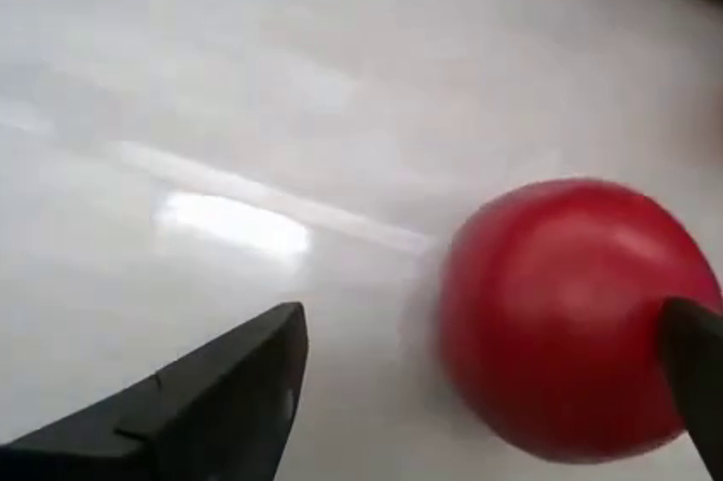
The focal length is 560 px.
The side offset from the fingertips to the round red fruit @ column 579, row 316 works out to 1.9 cm right.
